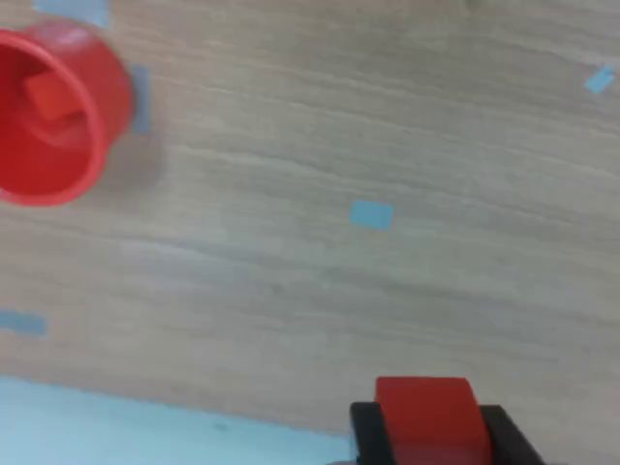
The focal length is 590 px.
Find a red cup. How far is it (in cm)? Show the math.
Location: (47, 116)
Edges: (68, 19), (68, 201)
Apparent size = 201 − 19 = 182 px
Actual size ≈ 11.0 cm
Depth = focal length × actual size ÷ apparent size = 590 × 11.0 ÷ 182 = 35.7 cm
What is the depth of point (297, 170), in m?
0.388
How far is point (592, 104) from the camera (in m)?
0.351
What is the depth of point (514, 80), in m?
0.348
